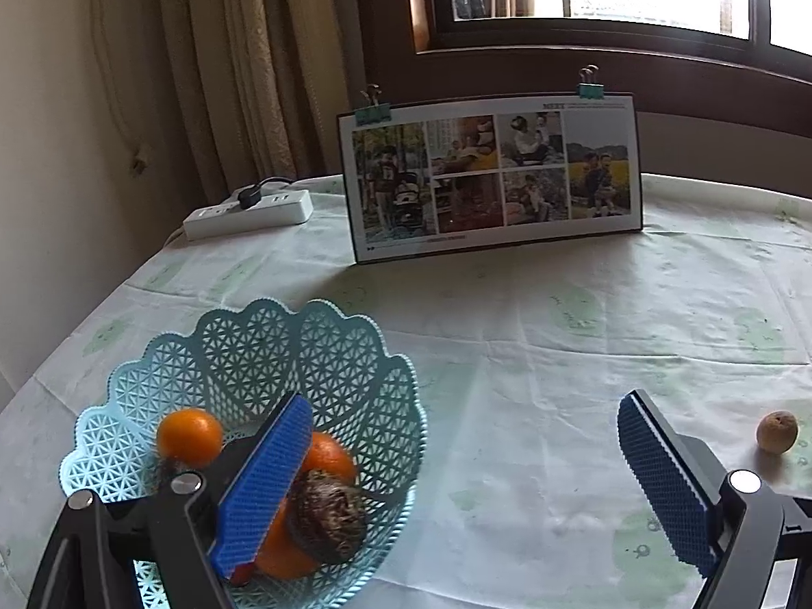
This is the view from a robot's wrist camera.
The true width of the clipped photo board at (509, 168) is 6 inches.
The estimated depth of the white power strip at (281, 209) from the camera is 19 inches.
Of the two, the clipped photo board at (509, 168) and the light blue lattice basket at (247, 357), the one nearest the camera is the light blue lattice basket.
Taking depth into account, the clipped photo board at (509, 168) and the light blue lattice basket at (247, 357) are 11 inches apart.
